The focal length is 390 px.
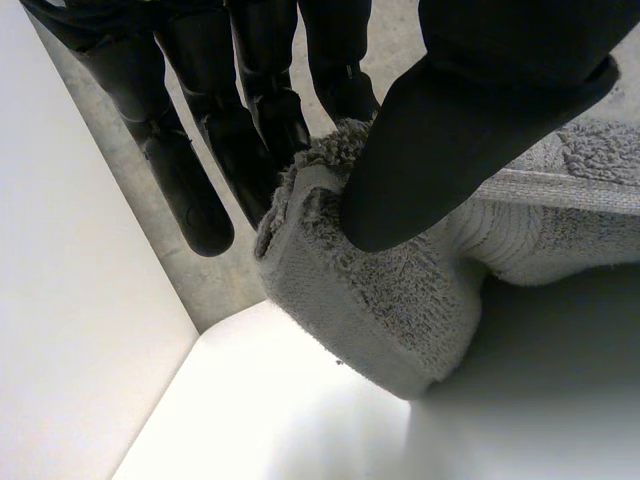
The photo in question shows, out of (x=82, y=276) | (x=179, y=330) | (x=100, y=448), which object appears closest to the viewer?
(x=100, y=448)

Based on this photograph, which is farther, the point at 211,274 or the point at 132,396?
the point at 211,274

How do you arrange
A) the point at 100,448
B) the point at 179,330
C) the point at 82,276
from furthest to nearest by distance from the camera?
1. the point at 179,330
2. the point at 82,276
3. the point at 100,448

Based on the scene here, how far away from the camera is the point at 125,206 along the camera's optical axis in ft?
1.936

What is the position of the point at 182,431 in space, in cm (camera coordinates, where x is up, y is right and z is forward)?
(-17.0, -12.5, 35.1)

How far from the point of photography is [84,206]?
0.489 meters

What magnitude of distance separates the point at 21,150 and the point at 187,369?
12.45 inches

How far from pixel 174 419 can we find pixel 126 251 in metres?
0.254

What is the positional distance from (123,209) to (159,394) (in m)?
0.282

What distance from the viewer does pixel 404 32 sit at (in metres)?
0.591

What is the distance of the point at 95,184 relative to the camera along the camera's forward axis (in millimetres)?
538

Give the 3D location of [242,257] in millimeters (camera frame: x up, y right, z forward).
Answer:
(-23, -128, 640)

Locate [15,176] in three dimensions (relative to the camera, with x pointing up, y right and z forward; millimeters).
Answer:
(68, -312, 397)

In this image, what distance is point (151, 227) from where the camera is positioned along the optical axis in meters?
0.625

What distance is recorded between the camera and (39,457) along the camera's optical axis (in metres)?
0.287

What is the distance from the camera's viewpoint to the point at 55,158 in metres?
0.476

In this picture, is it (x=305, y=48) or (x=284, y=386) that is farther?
(x=305, y=48)

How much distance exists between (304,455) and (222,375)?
20.9 centimetres

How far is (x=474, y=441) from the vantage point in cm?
19.6

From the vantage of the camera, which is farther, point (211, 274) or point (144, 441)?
point (211, 274)

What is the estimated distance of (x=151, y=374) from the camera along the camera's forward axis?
0.461 m

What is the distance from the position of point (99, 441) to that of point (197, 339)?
0.277 m

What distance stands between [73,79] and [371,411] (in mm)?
629
